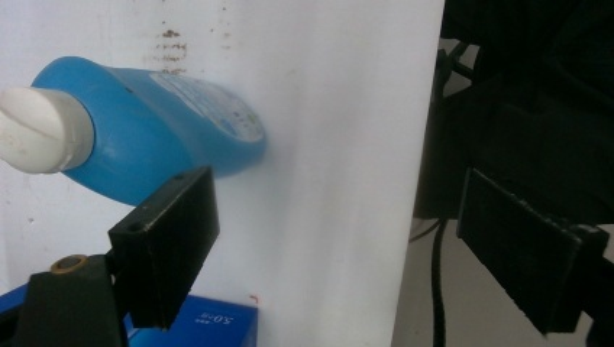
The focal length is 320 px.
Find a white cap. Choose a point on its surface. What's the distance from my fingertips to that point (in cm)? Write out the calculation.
Where the fingertips would meet: at (334, 194), depth ≈ 11.4 cm
White cap: at (45, 120), depth ≈ 11.2 cm
Forward = object depth - fingertip depth = 11.2 - 11.4 = -0.2 cm
Right of the fingertips ≈ -10.4 cm
Down from the fingertips ≈ -2.7 cm
Straight-line distance = √(forward² + right² + down²) = √((-0.2)² + (-10.4)² + (-2.7)²) = 10.7 cm
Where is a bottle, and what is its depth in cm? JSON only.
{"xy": [120, 126], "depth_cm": 13.2}
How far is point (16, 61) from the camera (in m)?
0.317
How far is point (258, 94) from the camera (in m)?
0.289
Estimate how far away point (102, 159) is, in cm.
12.9
